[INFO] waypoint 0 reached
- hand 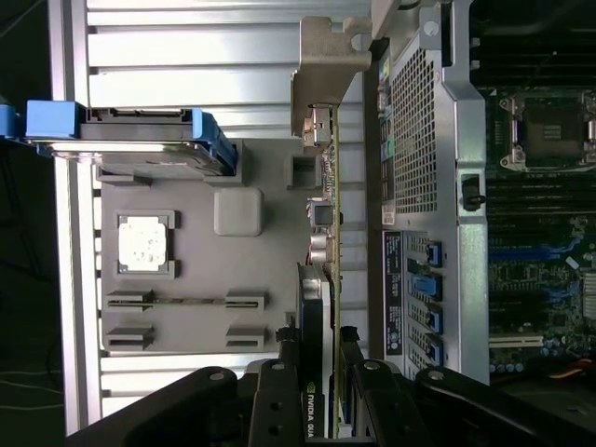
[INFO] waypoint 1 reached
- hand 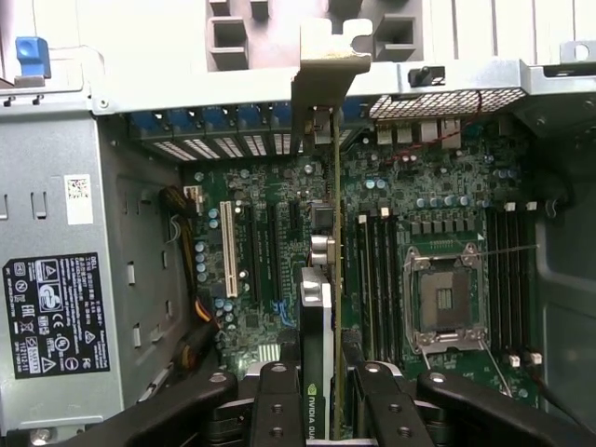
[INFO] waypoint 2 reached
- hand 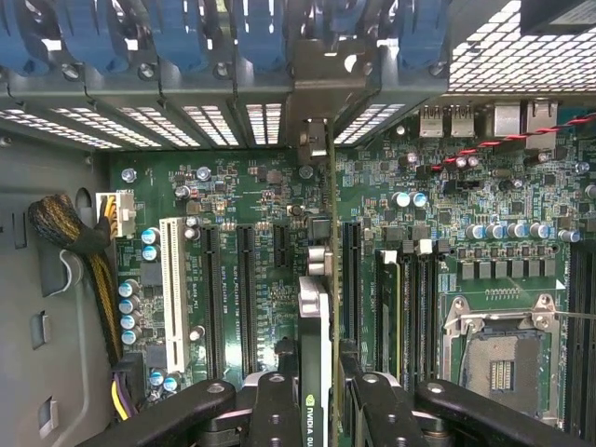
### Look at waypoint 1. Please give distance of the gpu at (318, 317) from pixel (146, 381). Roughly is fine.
about 0.16 m

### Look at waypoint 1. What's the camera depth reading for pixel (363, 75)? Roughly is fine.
about 0.19 m

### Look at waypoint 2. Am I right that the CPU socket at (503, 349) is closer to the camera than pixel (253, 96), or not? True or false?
false

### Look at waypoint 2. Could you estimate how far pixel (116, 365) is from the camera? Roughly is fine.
about 0.20 m

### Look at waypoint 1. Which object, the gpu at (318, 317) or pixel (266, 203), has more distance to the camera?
pixel (266, 203)

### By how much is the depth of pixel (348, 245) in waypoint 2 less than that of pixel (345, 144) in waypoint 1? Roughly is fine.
0.09 m

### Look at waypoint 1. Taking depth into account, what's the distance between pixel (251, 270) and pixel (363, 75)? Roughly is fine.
about 0.20 m

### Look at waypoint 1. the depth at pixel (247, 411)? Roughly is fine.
about 0.10 m

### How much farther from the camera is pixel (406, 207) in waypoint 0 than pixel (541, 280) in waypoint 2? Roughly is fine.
0.06 m

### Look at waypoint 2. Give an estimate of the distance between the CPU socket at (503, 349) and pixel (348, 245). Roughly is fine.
about 0.12 m

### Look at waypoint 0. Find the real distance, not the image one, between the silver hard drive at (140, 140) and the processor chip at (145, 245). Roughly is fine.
about 0.16 m

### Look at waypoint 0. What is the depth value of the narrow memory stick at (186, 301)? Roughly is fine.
about 0.35 m

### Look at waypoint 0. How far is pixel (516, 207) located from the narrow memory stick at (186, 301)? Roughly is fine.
about 0.33 m

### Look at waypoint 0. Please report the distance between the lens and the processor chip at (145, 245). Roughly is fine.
about 0.34 m

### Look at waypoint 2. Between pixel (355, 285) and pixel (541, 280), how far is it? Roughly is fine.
about 0.12 m

